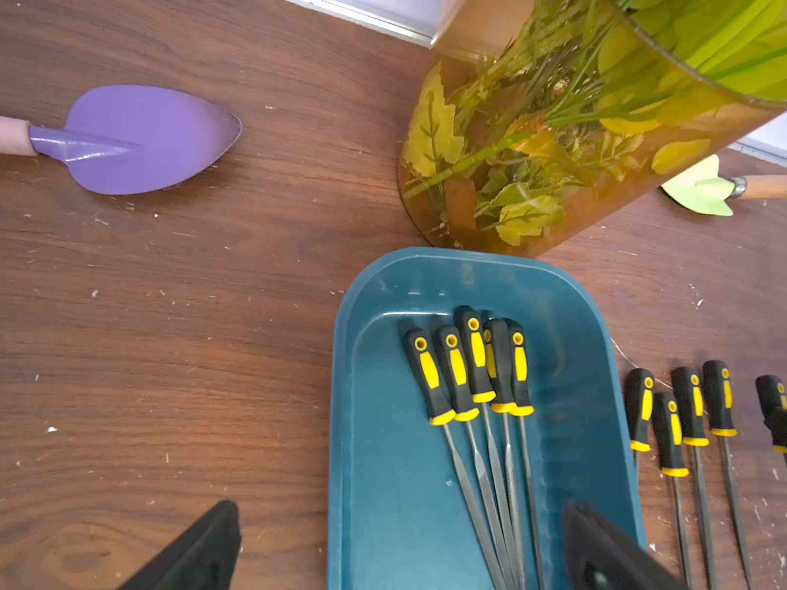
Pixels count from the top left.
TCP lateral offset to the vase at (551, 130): 75 millimeters right
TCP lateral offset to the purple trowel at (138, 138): 165 millimeters left
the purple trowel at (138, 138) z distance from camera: 212 millimeters
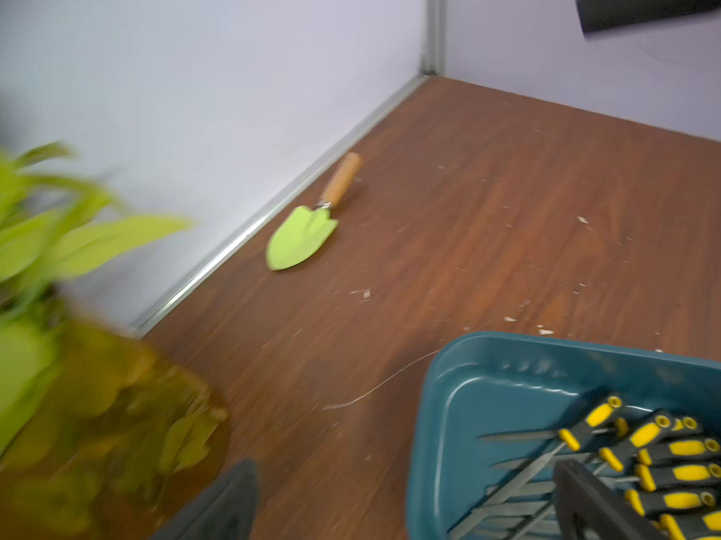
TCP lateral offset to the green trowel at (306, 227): 126 millimeters left
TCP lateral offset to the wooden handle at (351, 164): 69 millimeters left
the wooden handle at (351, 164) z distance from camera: 425 millimeters
